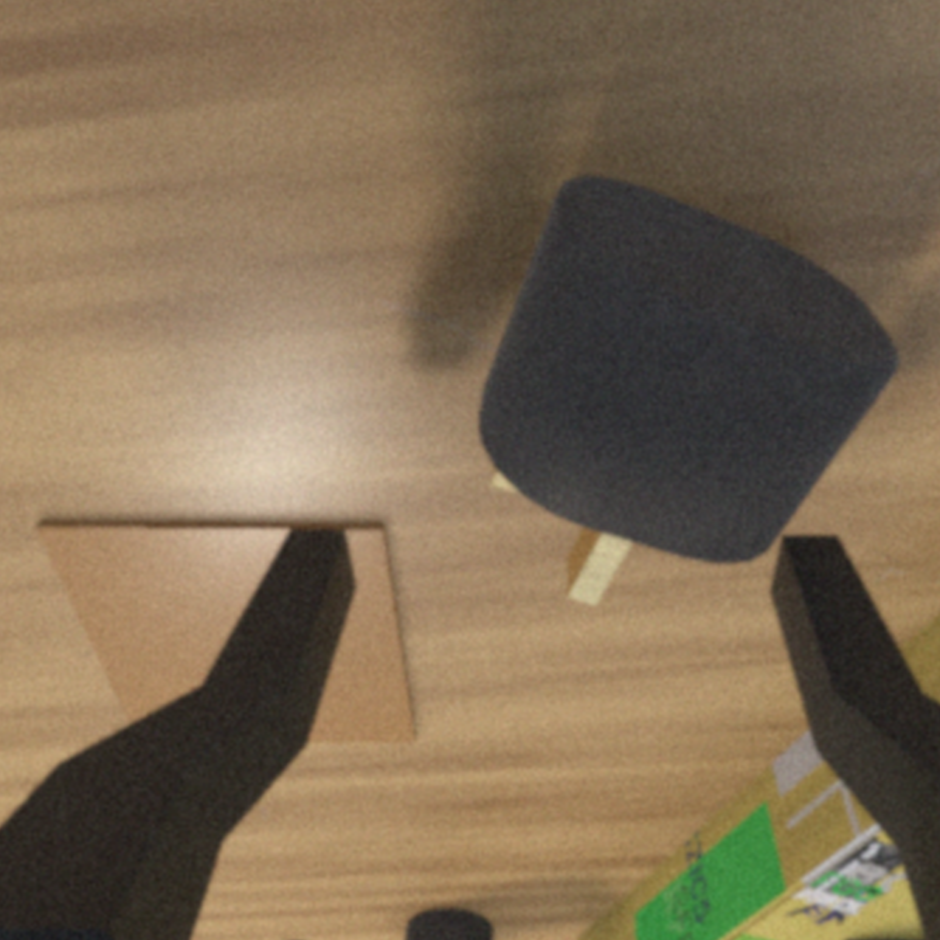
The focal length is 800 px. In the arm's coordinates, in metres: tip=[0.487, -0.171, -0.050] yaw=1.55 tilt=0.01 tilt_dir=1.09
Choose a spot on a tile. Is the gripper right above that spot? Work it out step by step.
Tile: at (195, 592)
Where the gripper would land: (563, 450)
Offset right in the image ≈ -0.066 m
Offset up in the image ≈ -0.029 m
Image right, in the arm's axes = (cos(yaw), sin(yaw)) = (cos(1.55), sin(1.55)) = (0.021, 1.000)
Image up, in the arm's axes = (-sin(yaw), cos(yaw)) = (-1.000, 0.021)
Move = offset right * image right + offset up * image up = -0.066 * (0.021, 1.000) + (-0.029) * (-1.000, 0.021) = (0.028, -0.067) m
Target = tip + move = (0.487, -0.171) + (0.028, -0.067) = (0.515, -0.238) m
Distance to move = sqrt(0.028^2 + (-0.067)^2) = 0.073 m
Lined up (within 0.02 m)? 0.073 >= 0.02, so no
